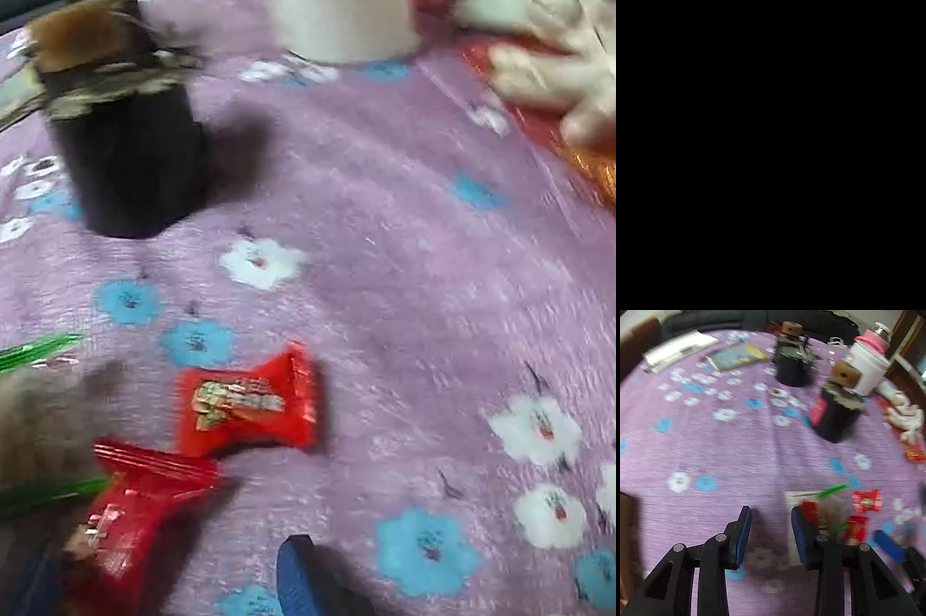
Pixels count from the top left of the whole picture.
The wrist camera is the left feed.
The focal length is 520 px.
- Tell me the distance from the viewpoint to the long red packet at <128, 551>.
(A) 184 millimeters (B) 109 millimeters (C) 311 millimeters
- (B) 109 millimeters
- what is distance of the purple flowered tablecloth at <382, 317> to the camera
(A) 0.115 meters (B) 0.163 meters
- (B) 0.163 meters
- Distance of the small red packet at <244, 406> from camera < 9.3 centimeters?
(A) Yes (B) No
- (B) No
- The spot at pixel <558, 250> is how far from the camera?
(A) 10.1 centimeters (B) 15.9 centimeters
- (B) 15.9 centimeters
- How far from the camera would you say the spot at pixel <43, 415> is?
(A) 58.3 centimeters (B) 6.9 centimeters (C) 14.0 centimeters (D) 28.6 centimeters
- (C) 14.0 centimeters
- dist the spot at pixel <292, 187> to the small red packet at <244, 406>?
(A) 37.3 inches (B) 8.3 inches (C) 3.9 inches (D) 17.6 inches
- (C) 3.9 inches
